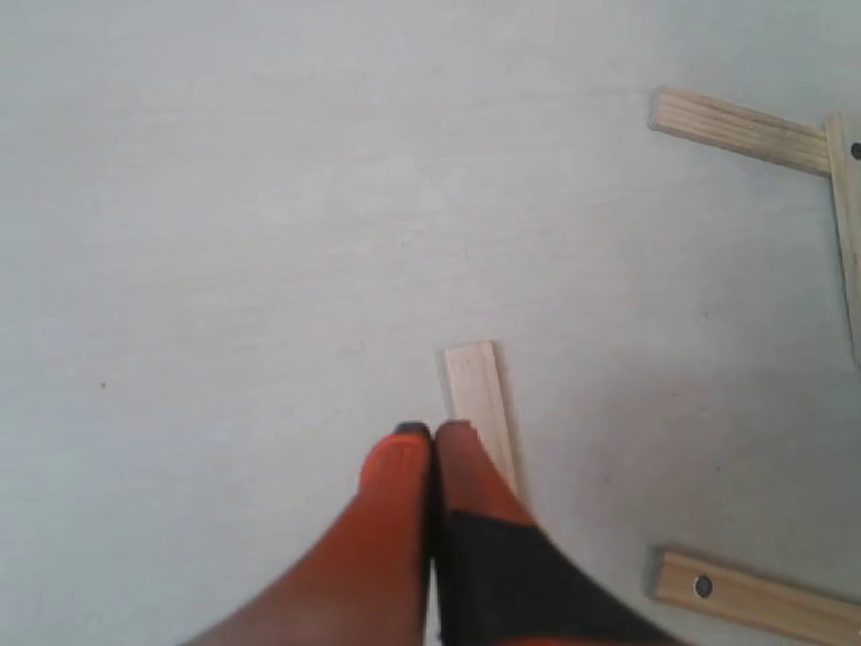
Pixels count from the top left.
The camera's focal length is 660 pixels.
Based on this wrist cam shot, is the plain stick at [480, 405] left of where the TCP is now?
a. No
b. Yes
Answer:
a. No
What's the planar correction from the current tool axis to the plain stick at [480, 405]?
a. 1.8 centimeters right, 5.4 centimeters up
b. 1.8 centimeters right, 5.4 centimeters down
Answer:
b. 1.8 centimeters right, 5.4 centimeters down
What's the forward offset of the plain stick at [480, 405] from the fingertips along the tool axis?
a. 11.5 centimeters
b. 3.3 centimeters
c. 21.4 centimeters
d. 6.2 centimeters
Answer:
a. 11.5 centimeters
